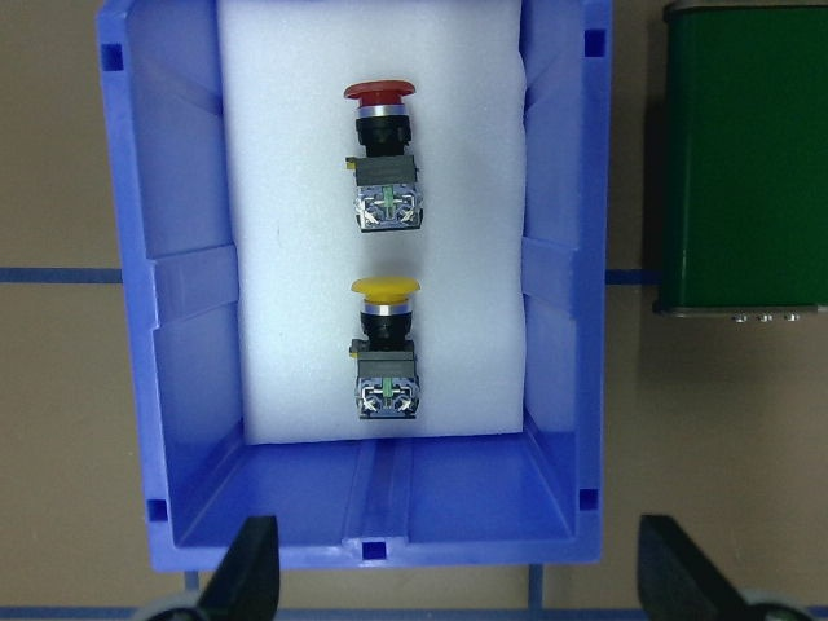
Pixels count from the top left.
Along the tool axis, the white foam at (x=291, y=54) sits beyond the tool tip by 20 centimetres.
You point straight at the white foam after moving 8 centimetres left and 18 centimetres up.
